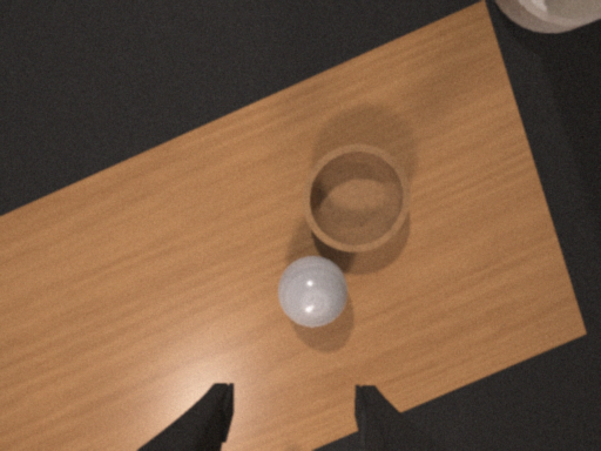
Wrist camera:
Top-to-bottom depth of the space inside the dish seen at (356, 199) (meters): 0.019 m
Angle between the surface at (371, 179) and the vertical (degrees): 89 degrees
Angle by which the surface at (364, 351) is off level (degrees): 0 degrees
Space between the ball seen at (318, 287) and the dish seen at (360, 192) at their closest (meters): 0.009 m
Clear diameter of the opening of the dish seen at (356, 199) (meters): 0.055 m
